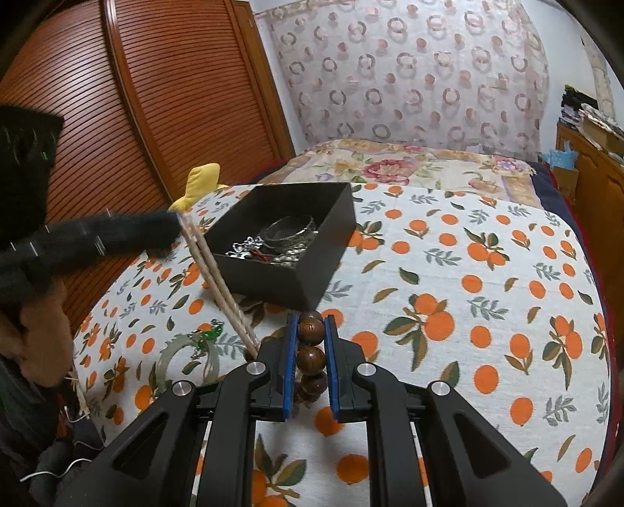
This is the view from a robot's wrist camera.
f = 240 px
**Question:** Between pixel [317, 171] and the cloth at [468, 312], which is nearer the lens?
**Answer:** The cloth at [468, 312].

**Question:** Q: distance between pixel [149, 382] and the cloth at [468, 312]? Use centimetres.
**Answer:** 29.8 centimetres.

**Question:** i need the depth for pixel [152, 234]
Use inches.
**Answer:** 3.6 inches.

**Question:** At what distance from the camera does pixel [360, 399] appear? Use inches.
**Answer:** 2.7 inches.

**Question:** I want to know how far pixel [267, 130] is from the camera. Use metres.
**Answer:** 1.213 metres.

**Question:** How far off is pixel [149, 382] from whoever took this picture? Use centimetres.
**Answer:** 17.9 centimetres.

